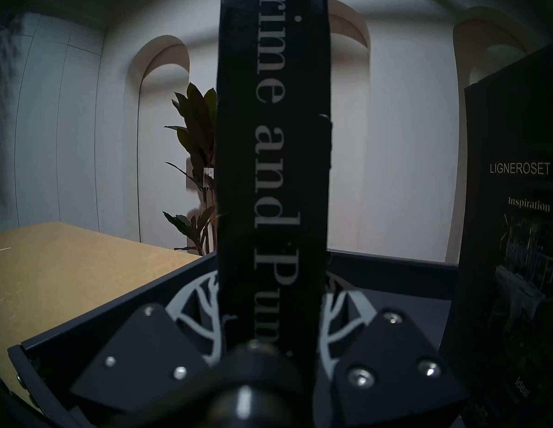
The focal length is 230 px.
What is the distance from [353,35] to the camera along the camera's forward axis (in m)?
1.340

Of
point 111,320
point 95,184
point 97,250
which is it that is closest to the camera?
point 111,320

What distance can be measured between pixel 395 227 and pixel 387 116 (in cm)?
62.7

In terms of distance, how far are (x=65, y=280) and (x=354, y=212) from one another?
1482mm

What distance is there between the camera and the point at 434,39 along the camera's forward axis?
3.386 feet

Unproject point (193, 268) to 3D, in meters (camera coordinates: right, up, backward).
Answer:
(-0.102, -0.068, -0.271)

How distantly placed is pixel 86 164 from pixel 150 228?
0.915m

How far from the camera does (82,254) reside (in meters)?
0.597

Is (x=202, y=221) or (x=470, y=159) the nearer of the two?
(x=470, y=159)

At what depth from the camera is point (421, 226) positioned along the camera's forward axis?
3.971ft

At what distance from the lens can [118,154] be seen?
1916mm

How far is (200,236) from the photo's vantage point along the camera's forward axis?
4.902ft

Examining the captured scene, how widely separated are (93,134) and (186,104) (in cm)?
152.0

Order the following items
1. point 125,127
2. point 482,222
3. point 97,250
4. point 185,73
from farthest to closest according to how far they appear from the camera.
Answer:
1. point 125,127
2. point 185,73
3. point 97,250
4. point 482,222

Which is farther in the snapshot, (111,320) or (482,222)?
(111,320)

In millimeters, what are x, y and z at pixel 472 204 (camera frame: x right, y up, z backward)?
(147, 7, -150)

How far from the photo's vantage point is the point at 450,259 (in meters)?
1.340

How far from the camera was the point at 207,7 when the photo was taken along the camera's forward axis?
1.444 m

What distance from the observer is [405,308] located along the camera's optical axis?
298mm

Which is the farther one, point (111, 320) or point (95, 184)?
point (95, 184)

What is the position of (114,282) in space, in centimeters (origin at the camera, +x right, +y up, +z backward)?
(-36.3, -15.6, -46.0)

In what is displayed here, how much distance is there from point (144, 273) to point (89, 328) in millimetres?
414

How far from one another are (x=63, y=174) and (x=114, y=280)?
6.830 feet
